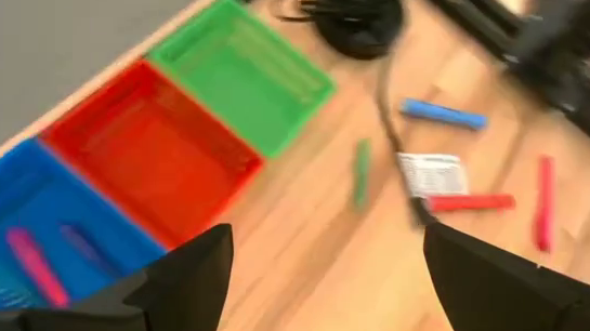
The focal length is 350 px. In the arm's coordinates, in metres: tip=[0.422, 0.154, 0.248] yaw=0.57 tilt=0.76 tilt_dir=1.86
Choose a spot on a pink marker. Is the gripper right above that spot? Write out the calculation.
Pink marker: at (36, 266)
Spot straight below the gripper: (247, 293)
Error right in the image ≈ -0.179 m
Error up in the image ≈ 0.019 m
Image right, in the arm's axes = (cos(yaw), sin(yaw)) = (cos(0.57), sin(0.57)) = (0.842, 0.540)
Image up, in the arm's axes = (-sin(yaw), cos(yaw)) = (-0.540, 0.842)
Move = error right * image right + error up * image up = -0.179 * (0.842, 0.540) + 0.019 * (-0.540, 0.842) = (-0.161, -0.081) m
Goal = tip + move = (0.422, 0.154) + (-0.161, -0.081) = (0.261, 0.073) m
Length of the move = sqrt((-0.161)^2 + (-0.081)^2) = 0.180 m
Lined up (within 0.02 m)? 0.180 >= 0.02, so no
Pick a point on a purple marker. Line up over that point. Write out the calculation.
Purple marker: at (87, 247)
Spot straight below the gripper: (247, 293)
Error right in the image ≈ -0.145 m
Error up in the image ≈ 0.037 m
Image right, in the arm's axes = (cos(yaw), sin(yaw)) = (cos(0.57), sin(0.57)) = (0.842, 0.540)
Image up, in the arm's axes = (-sin(yaw), cos(yaw)) = (-0.540, 0.842)
Move = error right * image right + error up * image up = -0.145 * (0.842, 0.540) + 0.037 * (-0.540, 0.842) = (-0.142, -0.047) m
Goal = tip + move = (0.422, 0.154) + (-0.142, -0.047) = (0.280, 0.107) m
Length of the move = sqrt((-0.142)^2 + (-0.047)^2) = 0.150 m
Lined up to begin with (within 0.02 m)? 0.150 >= 0.02, so no
